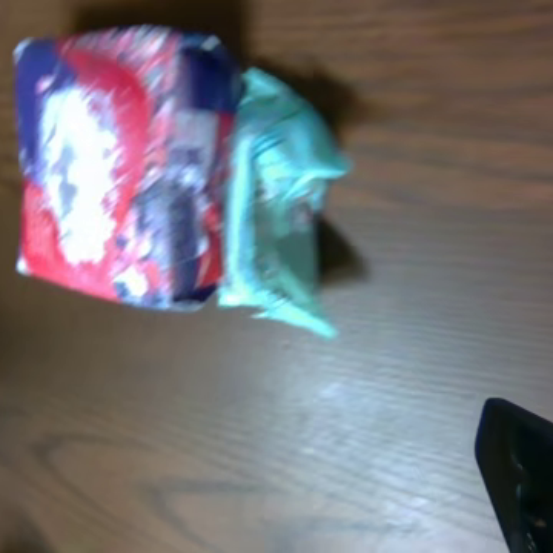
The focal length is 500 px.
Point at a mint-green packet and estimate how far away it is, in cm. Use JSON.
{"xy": [288, 160], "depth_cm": 21.9}
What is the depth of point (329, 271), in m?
0.269
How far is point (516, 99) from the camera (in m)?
0.214
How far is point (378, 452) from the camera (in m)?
0.279
